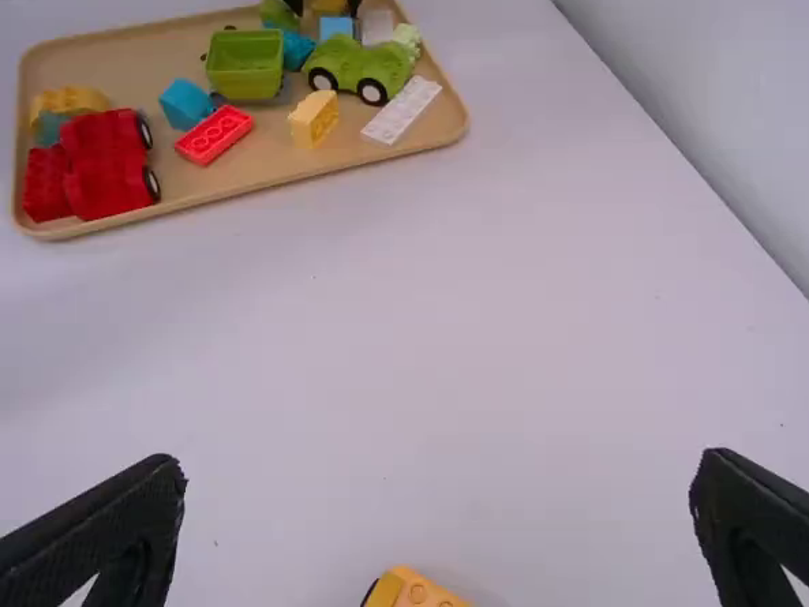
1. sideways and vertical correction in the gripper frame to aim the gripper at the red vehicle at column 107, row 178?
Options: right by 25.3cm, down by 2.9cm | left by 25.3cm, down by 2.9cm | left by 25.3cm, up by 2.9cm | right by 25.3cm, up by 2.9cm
left by 25.3cm, down by 2.9cm
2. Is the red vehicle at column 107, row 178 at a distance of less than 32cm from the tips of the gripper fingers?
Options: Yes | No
No
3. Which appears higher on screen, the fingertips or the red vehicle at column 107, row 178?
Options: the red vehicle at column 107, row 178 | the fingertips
the red vehicle at column 107, row 178
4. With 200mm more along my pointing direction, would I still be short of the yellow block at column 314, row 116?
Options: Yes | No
Yes
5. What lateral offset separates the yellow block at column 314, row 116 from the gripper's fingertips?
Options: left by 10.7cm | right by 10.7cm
left by 10.7cm
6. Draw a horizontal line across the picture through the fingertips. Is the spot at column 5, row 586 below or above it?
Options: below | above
below
